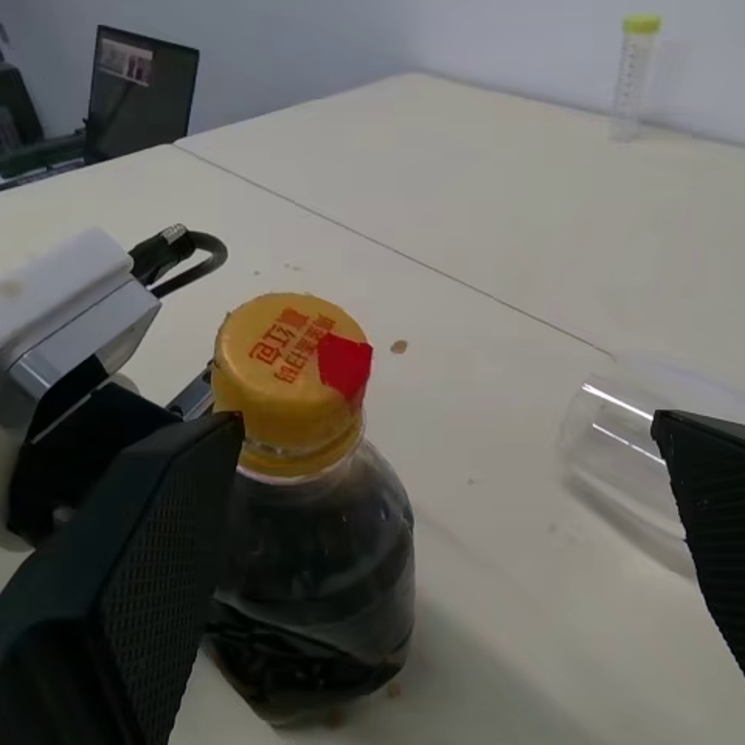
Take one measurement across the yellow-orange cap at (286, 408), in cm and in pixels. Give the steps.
Real size ≈ 3.6 cm
Edge pixels: (283, 476), (292, 293)
Size in the image = √((292 - 283)² + (476 - 293)²) = 183 px
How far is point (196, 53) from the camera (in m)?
0.793
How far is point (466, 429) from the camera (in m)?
0.322
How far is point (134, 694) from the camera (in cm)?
6.3
